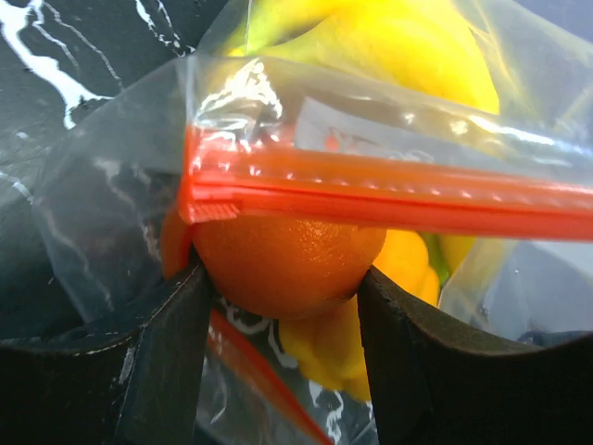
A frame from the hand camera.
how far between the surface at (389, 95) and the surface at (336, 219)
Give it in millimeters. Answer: 78mm
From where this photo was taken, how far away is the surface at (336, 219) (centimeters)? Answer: 10.7cm
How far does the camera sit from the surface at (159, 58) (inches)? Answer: 6.4in
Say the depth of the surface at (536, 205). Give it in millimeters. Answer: 109mm
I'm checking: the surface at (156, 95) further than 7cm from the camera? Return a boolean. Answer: true
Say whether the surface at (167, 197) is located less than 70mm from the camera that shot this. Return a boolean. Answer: false
